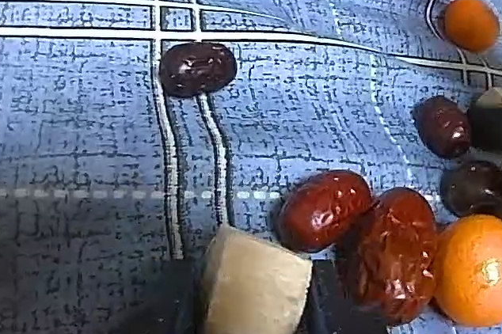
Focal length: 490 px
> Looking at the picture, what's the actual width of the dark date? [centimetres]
1.9 centimeters.
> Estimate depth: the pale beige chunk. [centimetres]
10.7 centimeters.
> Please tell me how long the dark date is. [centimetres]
2.8 centimeters.
